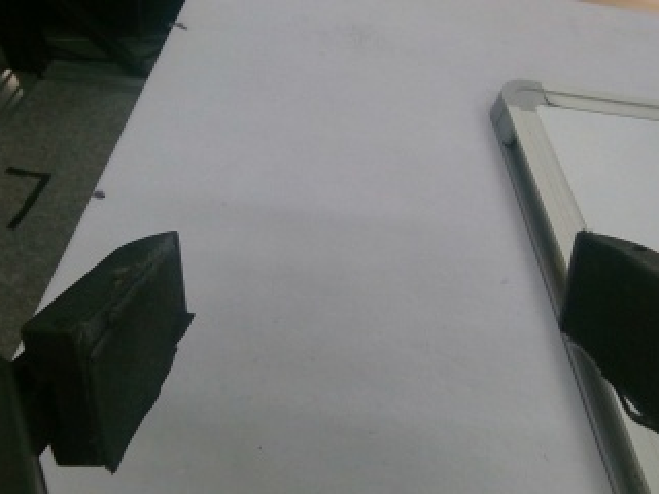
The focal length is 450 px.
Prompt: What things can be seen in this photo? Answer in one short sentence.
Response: Two dark gripper fingers, a white table surface, part of a framed whiteboard and a grey floor with a black mark are in view.

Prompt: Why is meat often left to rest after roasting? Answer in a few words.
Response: So it keeps its juices

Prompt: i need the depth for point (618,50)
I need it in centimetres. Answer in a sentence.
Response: Its depth is about 30.5 cm.

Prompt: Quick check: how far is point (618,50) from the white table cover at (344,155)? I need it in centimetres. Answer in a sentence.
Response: I'd say 24.2 cm.

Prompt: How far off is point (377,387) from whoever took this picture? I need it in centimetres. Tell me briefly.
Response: Approximately 13.5 cm.

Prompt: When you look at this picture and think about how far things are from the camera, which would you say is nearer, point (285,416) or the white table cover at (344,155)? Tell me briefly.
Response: Point (285,416), it seems.

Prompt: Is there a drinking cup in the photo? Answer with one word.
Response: No

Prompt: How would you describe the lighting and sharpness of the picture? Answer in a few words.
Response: Dim lighting, slightly soft and grainy

